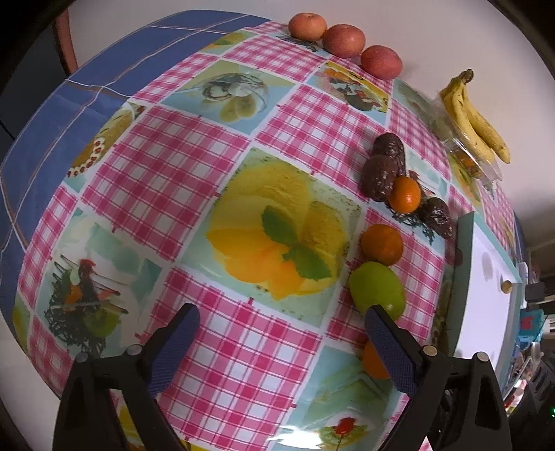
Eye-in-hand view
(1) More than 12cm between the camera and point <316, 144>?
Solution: yep
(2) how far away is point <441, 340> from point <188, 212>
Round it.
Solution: 28cm
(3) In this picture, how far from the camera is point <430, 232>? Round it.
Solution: 20cm
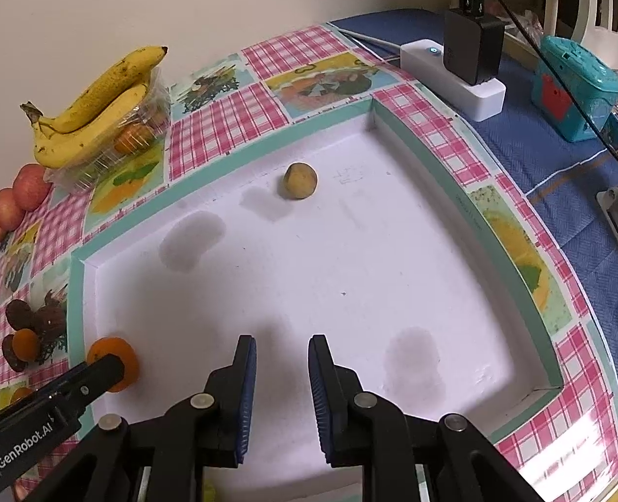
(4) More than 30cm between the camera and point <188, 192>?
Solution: nope
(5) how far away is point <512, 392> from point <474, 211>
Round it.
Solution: 11cm
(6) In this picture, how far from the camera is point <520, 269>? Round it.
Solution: 16cm
